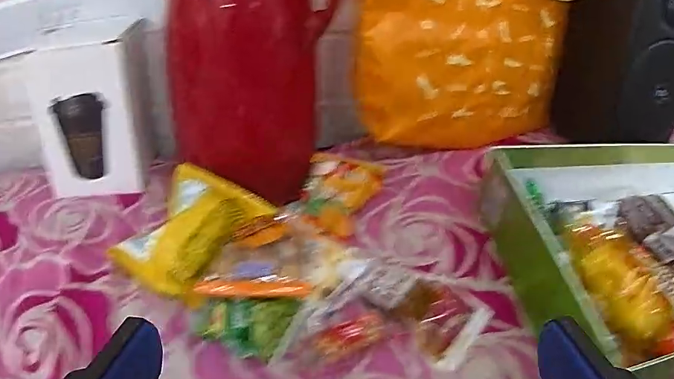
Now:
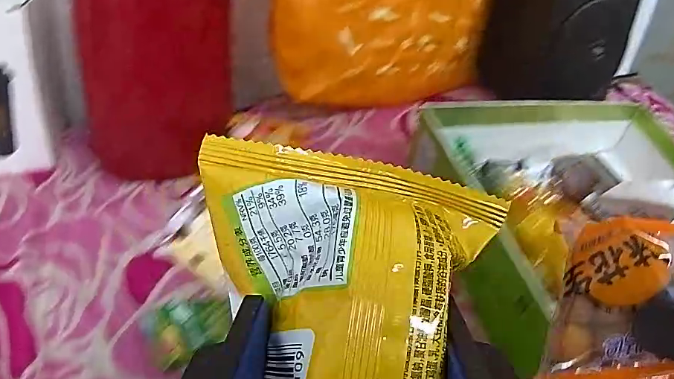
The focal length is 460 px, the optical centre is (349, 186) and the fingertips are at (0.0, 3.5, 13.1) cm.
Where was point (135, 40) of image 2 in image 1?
[225, 79]
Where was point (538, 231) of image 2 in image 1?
[599, 267]
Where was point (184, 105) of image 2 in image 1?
[270, 142]
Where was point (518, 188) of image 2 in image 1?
[583, 226]
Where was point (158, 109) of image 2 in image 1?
[246, 145]
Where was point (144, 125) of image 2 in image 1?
[232, 159]
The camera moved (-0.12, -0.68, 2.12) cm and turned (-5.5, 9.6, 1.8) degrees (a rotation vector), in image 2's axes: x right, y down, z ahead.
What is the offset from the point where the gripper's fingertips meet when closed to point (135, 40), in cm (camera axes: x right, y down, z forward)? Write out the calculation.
Match in image 1: (225, 79)
Lens distortion: too large to triangulate
Depth by eye ≈ 29.3 cm
Right of the camera ≈ -15.4 cm
Down from the camera ≈ -10.5 cm
From the fingertips = (right, down, depth) − fingertips = (-15.4, -10.5, 29.3) − (0.0, 3.5, 13.1) = (-15.4, -14.0, 16.2) cm
Between the fingers? no
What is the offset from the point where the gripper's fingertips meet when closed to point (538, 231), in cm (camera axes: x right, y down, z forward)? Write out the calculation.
Match in image 1: (599, 267)
Lens distortion: too large to triangulate
Depth by eye ≈ 27.3 cm
Right of the camera ≈ 11.9 cm
Down from the camera ≈ 2.8 cm
From the fingertips = (right, down, depth) − fingertips = (11.9, 2.8, 27.3) − (0.0, 3.5, 13.1) = (11.9, -0.7, 14.2) cm
Between the fingers? no
